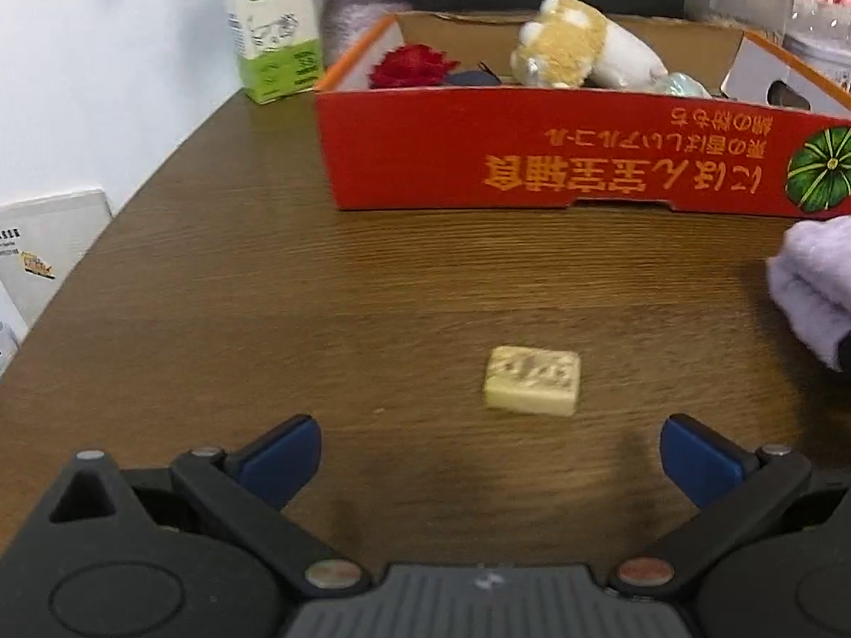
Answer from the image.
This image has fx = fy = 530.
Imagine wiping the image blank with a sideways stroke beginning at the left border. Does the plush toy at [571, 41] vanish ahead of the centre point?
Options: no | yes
no
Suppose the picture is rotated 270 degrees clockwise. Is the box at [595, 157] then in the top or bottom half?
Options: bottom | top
top
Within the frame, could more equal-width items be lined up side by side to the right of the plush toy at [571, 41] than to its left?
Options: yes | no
no
